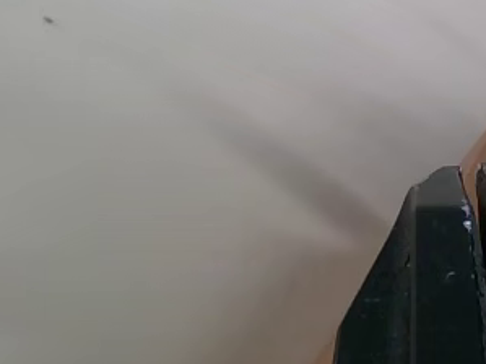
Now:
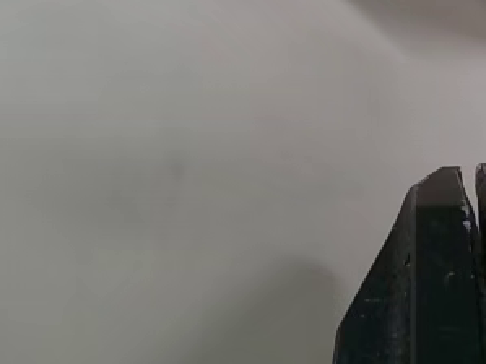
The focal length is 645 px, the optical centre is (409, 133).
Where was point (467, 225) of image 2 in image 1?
on the gripper
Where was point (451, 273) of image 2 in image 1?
on the gripper
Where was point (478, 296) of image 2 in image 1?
on the gripper
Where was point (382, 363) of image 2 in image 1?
on the gripper
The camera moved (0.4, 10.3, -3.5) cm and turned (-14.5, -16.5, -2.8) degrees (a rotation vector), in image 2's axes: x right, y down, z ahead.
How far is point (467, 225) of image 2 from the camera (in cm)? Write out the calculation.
Same point in image 1: it moves with the camera, so can't triangulate
Estimated depth ≈ 7.6 cm
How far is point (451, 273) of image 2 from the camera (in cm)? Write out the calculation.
Same point in image 1: it moves with the camera, so can't triangulate
Estimated depth ≈ 6.7 cm
